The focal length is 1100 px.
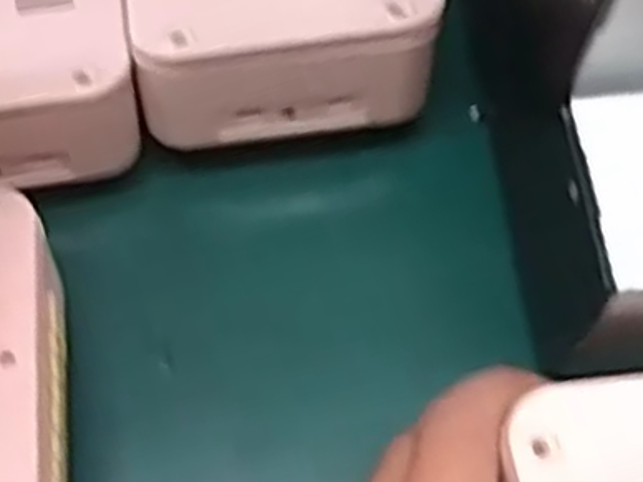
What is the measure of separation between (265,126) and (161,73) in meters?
0.044

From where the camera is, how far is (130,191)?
375 mm

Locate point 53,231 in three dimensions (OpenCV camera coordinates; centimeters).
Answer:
(-9.1, -0.3, 36.4)

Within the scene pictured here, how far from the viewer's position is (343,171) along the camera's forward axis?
0.389 m

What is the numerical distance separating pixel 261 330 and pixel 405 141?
0.282 feet

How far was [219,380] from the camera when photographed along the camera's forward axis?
1.167 ft

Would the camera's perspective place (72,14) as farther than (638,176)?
Yes

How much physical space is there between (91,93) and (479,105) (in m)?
0.139

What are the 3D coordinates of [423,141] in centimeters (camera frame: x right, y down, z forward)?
(3.5, -3.5, 39.2)

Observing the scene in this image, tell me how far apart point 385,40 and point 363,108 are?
31 mm

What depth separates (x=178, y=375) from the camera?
35.5 cm

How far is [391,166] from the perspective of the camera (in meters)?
0.390

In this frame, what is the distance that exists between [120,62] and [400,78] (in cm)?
8.9

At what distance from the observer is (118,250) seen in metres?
0.367

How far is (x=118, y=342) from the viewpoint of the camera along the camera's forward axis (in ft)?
1.165

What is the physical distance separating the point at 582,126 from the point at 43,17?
16.5 cm

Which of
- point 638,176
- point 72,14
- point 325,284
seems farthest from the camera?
point 325,284

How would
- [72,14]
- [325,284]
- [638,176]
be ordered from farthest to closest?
1. [325,284]
2. [72,14]
3. [638,176]

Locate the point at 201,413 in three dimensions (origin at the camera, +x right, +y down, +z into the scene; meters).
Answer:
(-0.039, 0.055, 0.351)

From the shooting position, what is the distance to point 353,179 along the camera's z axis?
388 millimetres

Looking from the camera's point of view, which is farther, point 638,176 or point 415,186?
point 415,186

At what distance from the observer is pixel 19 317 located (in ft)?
1.005
